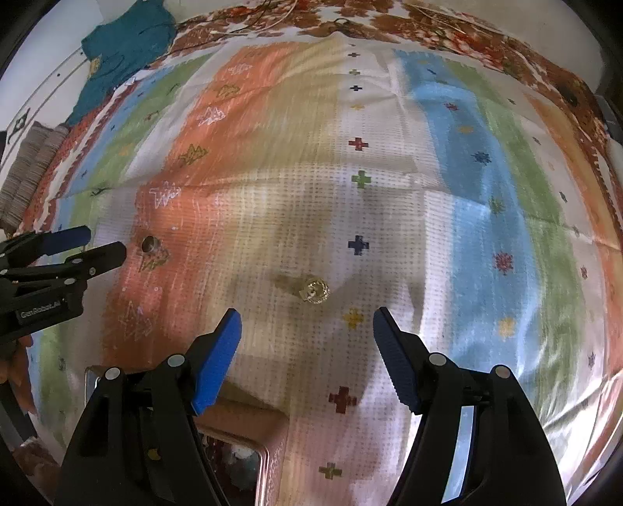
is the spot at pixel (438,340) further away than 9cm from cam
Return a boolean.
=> true
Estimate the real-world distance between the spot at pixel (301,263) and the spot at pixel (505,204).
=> around 21.5cm
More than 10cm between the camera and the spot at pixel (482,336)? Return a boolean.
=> true
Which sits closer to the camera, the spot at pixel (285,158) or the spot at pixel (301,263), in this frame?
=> the spot at pixel (301,263)
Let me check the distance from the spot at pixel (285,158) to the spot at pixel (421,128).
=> around 15.9cm
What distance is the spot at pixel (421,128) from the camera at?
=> around 22.3cm
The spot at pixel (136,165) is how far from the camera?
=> around 24.0cm
